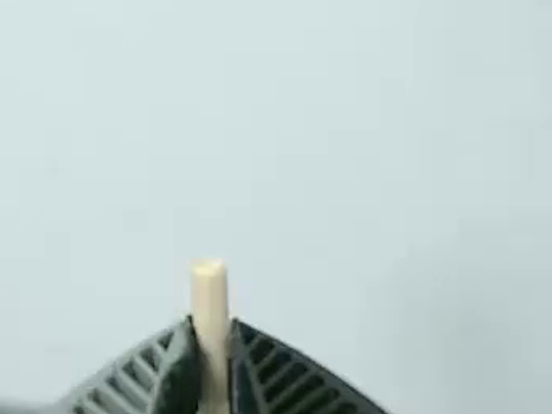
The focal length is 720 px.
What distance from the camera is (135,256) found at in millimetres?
575

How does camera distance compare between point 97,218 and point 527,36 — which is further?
point 97,218

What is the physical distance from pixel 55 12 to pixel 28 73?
51 millimetres

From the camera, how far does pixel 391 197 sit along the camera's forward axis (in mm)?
521

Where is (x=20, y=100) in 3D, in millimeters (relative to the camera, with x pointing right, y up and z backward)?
(-184, 76, -523)

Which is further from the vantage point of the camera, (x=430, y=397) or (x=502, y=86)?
(x=430, y=397)

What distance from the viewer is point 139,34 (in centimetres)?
48.9

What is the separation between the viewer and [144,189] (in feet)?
1.789

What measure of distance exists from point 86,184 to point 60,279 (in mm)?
94

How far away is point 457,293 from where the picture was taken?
552 millimetres

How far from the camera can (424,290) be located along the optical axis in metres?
0.554

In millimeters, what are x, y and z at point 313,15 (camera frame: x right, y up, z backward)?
(24, 123, -468)

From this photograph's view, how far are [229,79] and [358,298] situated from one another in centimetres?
19.8

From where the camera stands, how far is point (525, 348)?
565mm

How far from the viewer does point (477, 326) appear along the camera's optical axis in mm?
562

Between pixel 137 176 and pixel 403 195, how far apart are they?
0.643 ft

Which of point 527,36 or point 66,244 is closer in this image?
point 527,36

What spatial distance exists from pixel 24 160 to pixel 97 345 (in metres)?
0.173

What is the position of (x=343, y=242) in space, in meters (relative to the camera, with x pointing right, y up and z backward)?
(0.051, -0.027, -0.545)

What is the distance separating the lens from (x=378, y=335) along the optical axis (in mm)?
579

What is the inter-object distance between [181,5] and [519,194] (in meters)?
0.263
